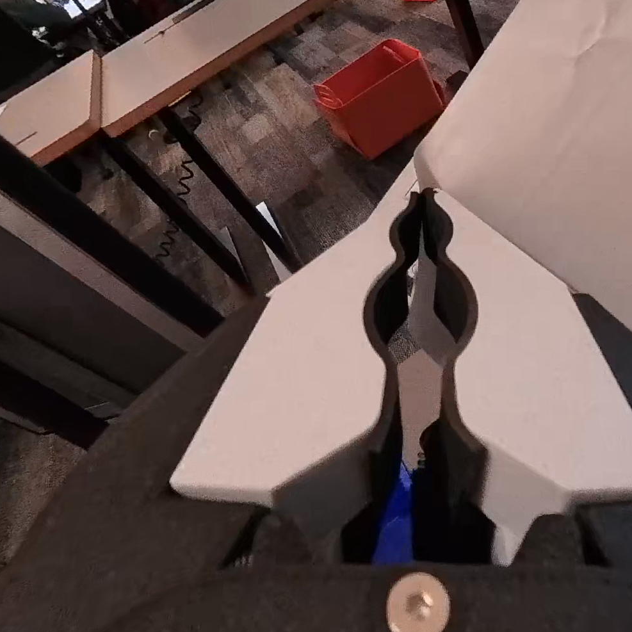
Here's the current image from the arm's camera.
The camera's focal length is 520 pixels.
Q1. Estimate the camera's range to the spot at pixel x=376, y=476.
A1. roughly 0.076 m

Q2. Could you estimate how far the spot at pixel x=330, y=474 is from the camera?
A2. roughly 0.071 m

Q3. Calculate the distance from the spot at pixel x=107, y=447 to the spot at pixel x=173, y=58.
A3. roughly 1.544 m

